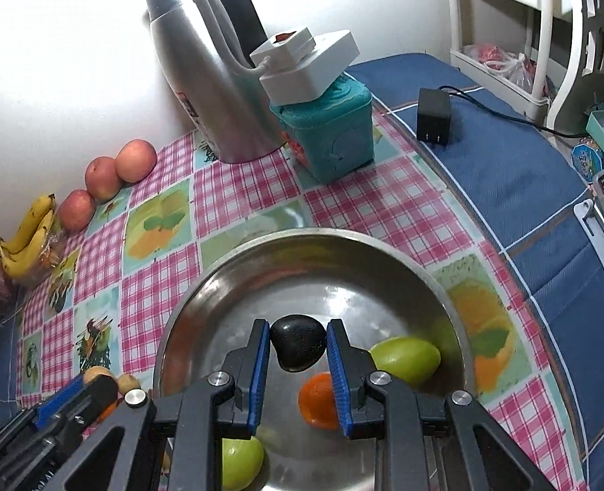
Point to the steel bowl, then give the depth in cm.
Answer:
(189, 308), 21.0 cm

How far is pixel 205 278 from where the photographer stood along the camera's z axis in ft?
0.706

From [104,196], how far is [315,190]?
378 millimetres

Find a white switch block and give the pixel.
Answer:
[308,63]

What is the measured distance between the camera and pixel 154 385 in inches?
6.98

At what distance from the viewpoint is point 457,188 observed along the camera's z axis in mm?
233

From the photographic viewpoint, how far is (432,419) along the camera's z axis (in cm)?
6.0

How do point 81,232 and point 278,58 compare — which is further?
point 81,232

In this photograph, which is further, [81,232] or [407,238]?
[81,232]

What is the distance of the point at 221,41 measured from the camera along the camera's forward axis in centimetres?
12.9

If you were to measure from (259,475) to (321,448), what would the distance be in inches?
2.19

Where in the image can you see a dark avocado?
(297, 342)

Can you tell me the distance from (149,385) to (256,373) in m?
0.212

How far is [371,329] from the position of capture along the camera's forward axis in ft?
0.634

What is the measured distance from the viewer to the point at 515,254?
0.610 feet

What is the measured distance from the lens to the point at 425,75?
34.8 cm

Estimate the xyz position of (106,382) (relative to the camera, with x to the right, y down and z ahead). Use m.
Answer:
(-0.112, 0.077, 0.112)

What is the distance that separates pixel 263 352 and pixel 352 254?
0.126m

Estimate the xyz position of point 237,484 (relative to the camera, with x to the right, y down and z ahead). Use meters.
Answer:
(-0.043, 0.161, 0.128)

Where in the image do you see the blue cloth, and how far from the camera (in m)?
(515, 192), 0.213 m

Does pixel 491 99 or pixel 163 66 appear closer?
pixel 163 66

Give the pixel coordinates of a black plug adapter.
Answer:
(433, 123)
